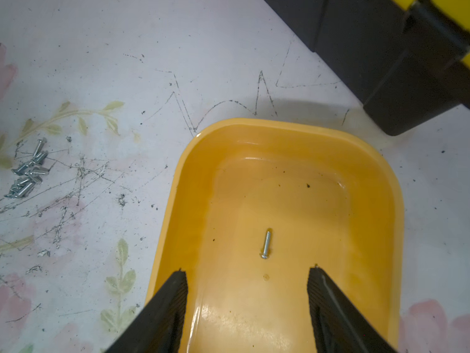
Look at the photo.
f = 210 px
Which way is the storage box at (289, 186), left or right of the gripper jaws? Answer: right
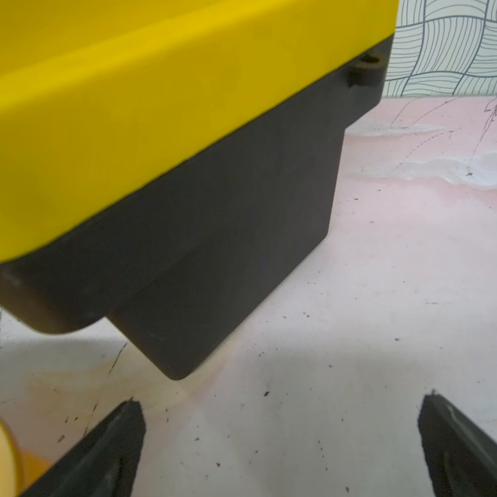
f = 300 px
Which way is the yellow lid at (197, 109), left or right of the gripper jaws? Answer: left
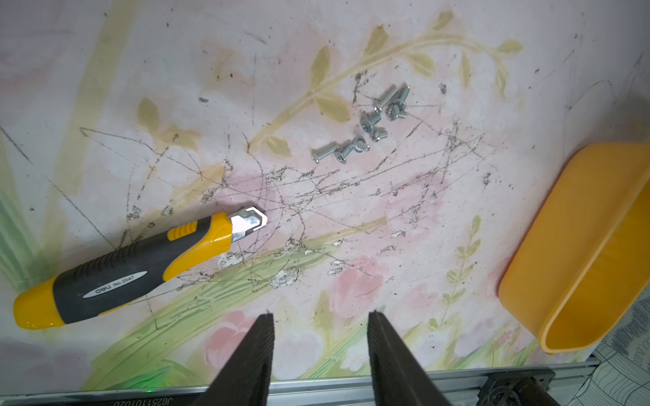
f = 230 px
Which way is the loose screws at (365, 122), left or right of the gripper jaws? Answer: right
